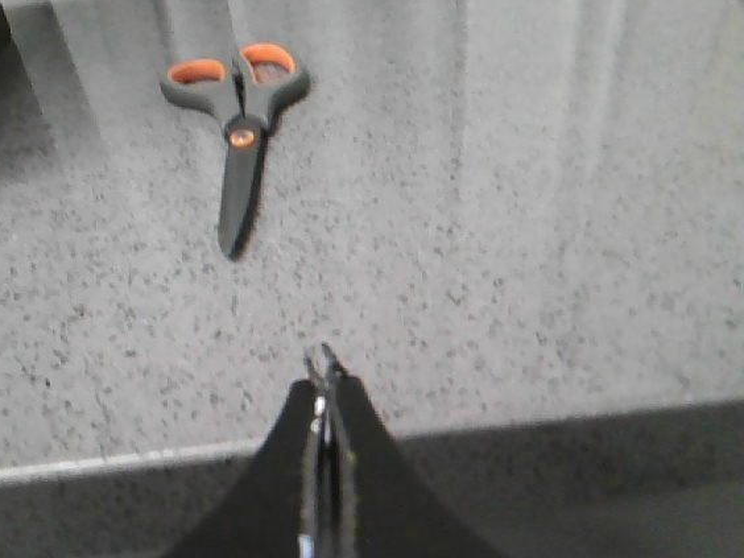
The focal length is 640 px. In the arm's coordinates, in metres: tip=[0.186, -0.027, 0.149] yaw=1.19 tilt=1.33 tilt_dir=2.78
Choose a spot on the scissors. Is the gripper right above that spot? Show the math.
Scissors: pixel (244, 91)
Going straight down, the gripper lands at: (351, 556)
Error right in the image ≈ -0.042 m
Error up in the image ≈ 0.250 m
Image right, in the arm's axes = (cos(yaw), sin(yaw)) = (cos(1.19), sin(1.19)) = (0.372, 0.928)
Image up, in the arm's axes = (-sin(yaw), cos(yaw)) = (-0.928, 0.372)
Move = error right * image right + error up * image up = -0.042 * (0.372, 0.928) + 0.250 * (-0.928, 0.372) = (-0.248, 0.054) m
New position = tip + move = (0.186, -0.027) + (-0.248, 0.054) = (-0.062, 0.027) m
Length of the move = sqrt((-0.248)^2 + 0.054^2) = 0.254 m
Lined up (within 0.02 m)? 0.254 >= 0.02, so no
